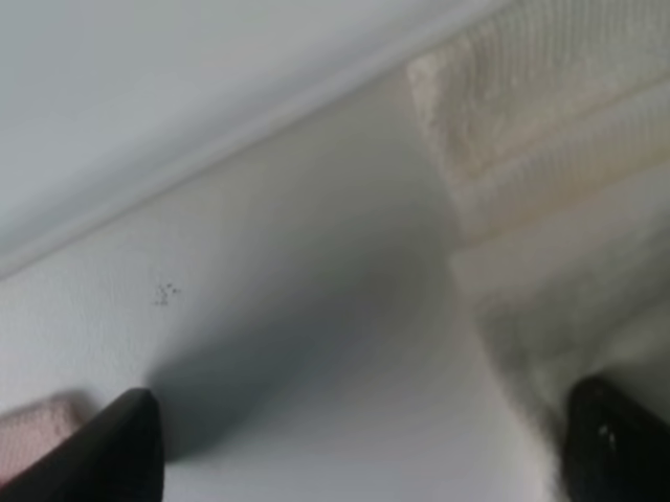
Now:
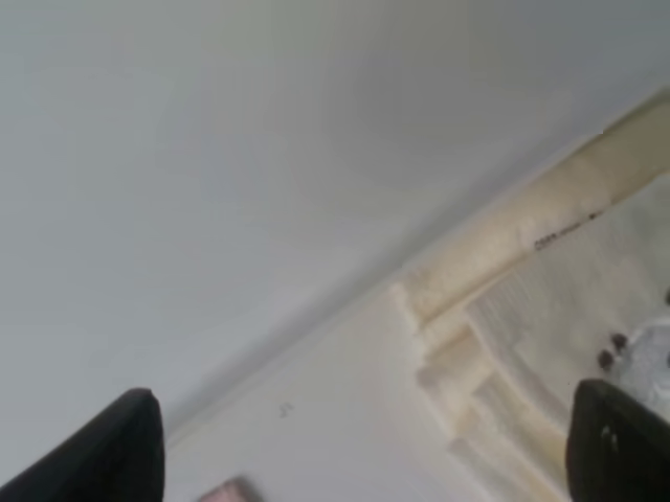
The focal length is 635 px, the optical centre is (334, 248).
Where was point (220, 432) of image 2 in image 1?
[50, 309]
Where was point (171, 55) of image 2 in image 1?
out of view
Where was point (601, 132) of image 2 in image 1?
out of view
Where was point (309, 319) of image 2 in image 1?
[231, 131]
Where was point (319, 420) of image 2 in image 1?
[229, 319]
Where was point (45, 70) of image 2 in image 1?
out of view
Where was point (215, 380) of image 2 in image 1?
[45, 214]
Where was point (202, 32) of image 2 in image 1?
out of view
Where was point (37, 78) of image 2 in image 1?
out of view
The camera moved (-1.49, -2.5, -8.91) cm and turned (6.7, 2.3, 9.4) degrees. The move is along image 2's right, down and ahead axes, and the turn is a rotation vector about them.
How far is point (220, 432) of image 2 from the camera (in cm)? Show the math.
Same point in image 1: (50, 309)
Lens distortion: small
Corrected for the turn = (50, 309) rotated by (-6.7, -2.3, -9.4) degrees = (33, 437)
Parallax in x = 33 - 220 = -187 px
Pixels from centre = 33 - 334 = -301 px
Depth = (focal length * move right - pixels from centre * move ahead) / parallax = (635 * (-1.49) - (-301) * (-8.91)) / (-187) = (-946.15 - 2681.91) / (-187) = -3628.06 / (-187) = 19.4 cm
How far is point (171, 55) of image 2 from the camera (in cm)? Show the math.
Same point in image 1: out of view, so can't triangulate
Estimated depth ≈ 17.5 cm
